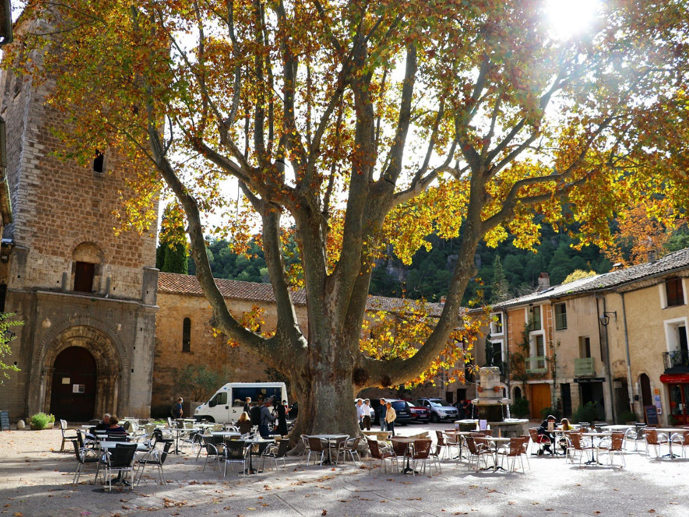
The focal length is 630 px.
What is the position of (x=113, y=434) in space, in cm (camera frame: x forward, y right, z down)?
(1089, -397, 303)

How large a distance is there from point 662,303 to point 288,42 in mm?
22081

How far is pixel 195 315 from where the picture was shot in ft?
110

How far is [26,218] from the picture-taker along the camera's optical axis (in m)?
24.7

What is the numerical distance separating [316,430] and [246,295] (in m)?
22.3

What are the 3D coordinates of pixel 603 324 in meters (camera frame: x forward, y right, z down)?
(30.56, 12.46, 3.18)

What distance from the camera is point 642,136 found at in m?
11.8

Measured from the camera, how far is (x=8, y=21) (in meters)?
14.7

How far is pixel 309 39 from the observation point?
13390 millimetres

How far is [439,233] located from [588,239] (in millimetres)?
5470

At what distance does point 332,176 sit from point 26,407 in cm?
1620

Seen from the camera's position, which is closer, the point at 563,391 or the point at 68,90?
the point at 68,90

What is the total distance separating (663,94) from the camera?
12.6m

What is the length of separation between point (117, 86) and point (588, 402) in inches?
1021

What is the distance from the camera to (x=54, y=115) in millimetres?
25920

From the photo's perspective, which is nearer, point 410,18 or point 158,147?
point 410,18

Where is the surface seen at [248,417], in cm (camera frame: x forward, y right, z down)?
(1687, -255, 422)

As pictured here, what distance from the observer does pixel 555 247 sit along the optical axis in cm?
6403

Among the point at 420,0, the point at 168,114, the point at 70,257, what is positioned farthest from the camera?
the point at 70,257

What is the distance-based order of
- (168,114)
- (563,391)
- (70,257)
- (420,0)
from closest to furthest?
(420,0), (168,114), (70,257), (563,391)

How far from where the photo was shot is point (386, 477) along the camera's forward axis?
11110 millimetres

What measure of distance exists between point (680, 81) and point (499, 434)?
9124 millimetres

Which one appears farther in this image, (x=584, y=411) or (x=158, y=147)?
(x=584, y=411)
